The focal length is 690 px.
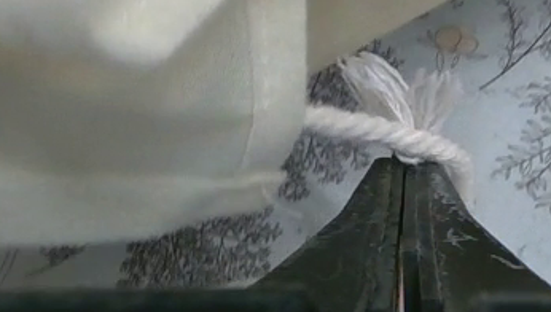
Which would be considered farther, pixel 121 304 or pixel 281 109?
pixel 281 109

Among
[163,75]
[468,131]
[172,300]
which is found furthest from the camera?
[468,131]

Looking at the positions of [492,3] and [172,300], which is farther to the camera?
[492,3]

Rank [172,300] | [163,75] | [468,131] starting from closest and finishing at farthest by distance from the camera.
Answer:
1. [172,300]
2. [163,75]
3. [468,131]

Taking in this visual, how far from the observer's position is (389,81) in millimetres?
140

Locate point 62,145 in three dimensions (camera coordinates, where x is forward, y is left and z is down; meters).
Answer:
(0.112, 0.031, -0.002)

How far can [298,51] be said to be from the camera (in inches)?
4.58

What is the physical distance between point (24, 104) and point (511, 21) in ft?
0.622

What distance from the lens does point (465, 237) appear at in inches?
3.70

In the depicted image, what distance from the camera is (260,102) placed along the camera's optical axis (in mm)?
116

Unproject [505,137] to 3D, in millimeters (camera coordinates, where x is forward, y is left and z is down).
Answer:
(221, -77, -6)

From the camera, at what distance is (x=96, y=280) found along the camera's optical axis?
227mm

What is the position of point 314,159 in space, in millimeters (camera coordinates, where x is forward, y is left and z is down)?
(231, -14, 1)

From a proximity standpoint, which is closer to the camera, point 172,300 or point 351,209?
point 172,300

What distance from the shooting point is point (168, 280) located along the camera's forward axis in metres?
0.222

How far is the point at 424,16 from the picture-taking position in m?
0.251

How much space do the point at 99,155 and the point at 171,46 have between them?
33 millimetres

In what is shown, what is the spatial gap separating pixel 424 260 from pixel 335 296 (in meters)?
0.016

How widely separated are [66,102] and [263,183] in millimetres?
39

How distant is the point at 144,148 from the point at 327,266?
0.137 ft

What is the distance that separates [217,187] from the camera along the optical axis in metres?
0.125

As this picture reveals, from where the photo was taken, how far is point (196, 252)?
0.737 ft

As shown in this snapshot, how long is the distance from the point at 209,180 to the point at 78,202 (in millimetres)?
21
